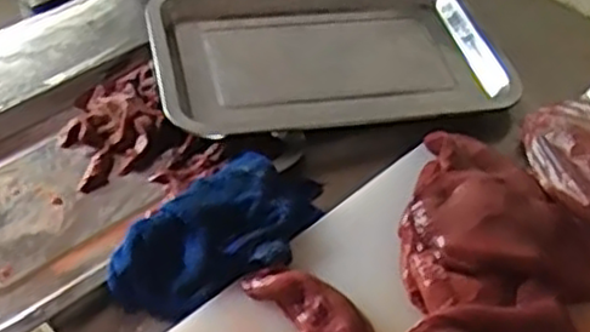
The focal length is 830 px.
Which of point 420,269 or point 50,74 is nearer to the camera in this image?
point 420,269

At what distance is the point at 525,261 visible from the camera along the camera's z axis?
545 mm

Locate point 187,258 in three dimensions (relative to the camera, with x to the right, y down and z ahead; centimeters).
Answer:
(-7.4, 6.4, 57.1)

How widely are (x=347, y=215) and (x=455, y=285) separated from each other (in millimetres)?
104

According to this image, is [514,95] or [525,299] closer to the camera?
[525,299]

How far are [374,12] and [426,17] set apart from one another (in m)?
0.052

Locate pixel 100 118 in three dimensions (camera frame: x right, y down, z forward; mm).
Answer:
(-161, -40, 687)

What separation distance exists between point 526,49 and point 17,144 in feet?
1.596

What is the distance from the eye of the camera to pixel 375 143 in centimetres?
67.1

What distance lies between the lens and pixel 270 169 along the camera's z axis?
62.6cm

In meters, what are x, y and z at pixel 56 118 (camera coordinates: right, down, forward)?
(-0.200, -0.040, 0.697)

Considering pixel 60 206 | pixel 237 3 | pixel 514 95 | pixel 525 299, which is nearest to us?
pixel 525 299

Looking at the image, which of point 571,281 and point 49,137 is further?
point 49,137

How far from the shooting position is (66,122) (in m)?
0.688

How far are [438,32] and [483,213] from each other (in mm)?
281

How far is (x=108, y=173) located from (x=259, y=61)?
17.5 centimetres

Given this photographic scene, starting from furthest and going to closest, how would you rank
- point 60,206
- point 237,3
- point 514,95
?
point 237,3
point 514,95
point 60,206

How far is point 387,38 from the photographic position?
78.8 cm

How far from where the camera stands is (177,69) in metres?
0.711

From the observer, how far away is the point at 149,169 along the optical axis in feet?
2.182

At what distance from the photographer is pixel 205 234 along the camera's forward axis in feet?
1.896

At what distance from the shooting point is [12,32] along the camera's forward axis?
789 mm

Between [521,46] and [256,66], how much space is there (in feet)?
0.896
